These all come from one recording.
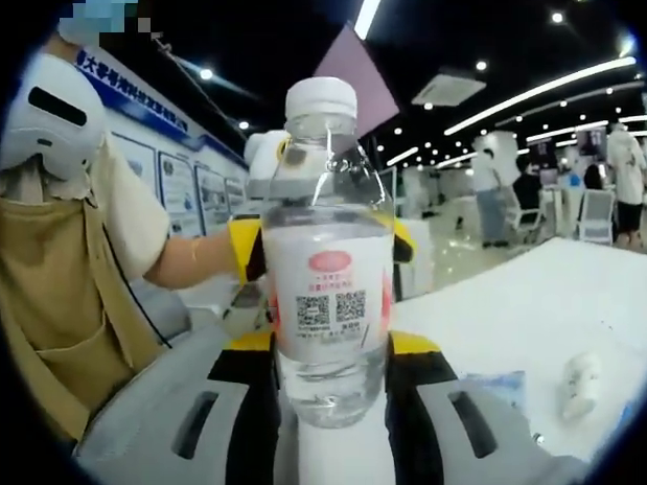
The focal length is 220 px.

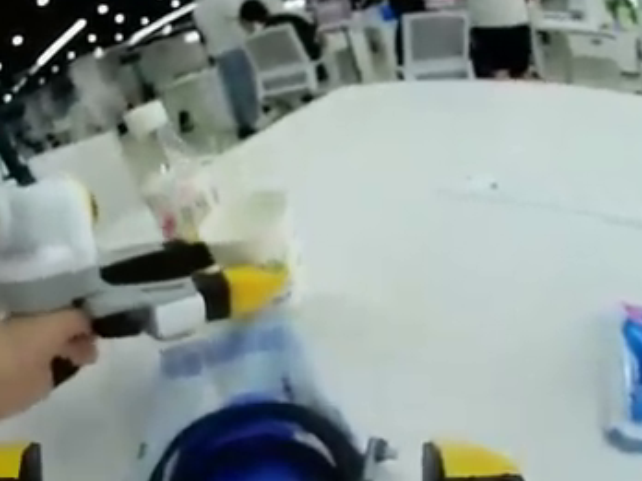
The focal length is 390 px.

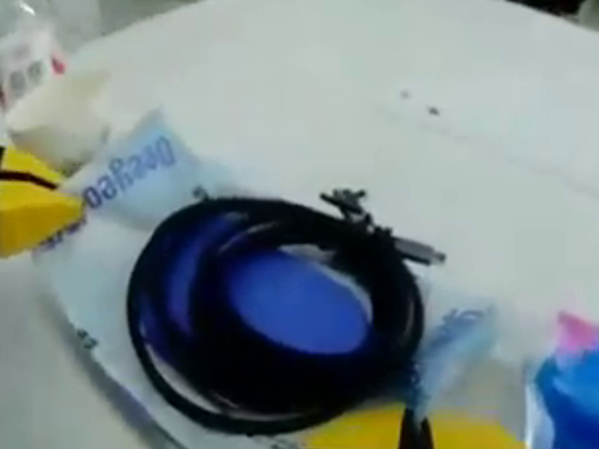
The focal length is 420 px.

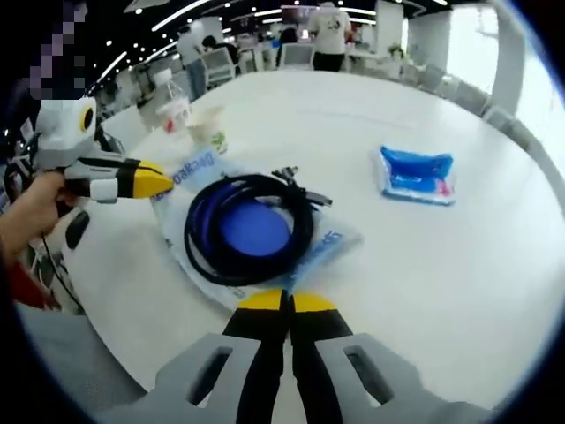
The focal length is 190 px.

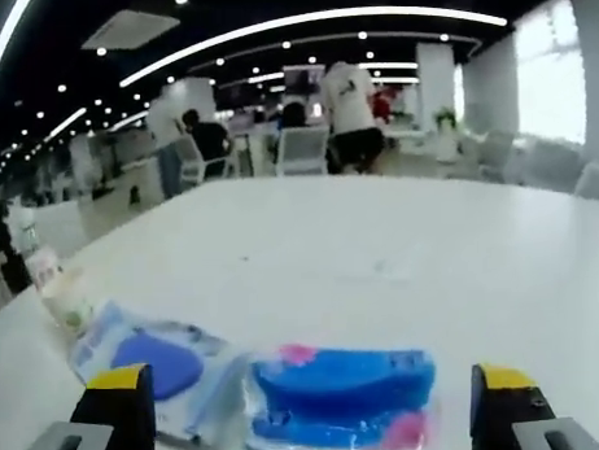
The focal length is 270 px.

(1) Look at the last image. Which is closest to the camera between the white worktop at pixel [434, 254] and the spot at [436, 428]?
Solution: The spot at [436, 428]
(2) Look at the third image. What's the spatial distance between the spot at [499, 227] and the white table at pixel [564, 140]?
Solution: 0.141m
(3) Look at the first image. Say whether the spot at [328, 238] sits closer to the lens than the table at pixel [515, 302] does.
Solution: Yes
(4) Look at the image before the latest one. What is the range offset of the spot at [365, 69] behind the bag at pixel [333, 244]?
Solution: 1.719m
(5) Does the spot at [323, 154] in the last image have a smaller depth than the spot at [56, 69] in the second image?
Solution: Yes
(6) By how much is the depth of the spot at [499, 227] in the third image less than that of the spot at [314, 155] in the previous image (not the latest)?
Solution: 0.060m
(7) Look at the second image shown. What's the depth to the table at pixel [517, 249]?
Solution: 0.303m
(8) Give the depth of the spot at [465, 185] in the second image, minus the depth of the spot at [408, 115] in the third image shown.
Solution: 0.100m
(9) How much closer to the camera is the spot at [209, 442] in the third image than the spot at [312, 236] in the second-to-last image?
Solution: 0.024m
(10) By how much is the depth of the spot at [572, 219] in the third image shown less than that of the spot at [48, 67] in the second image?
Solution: 3.931m
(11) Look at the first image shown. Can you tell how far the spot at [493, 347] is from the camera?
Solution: 0.285m
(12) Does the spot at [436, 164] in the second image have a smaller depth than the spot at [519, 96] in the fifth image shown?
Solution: Yes
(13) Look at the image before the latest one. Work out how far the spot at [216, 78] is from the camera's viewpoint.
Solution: 2.117m
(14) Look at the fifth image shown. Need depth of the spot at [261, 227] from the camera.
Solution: 0.531m
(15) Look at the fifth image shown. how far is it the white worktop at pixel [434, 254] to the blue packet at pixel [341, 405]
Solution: 0.281m
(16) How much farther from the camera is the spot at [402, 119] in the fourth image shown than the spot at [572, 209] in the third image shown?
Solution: 0.141m
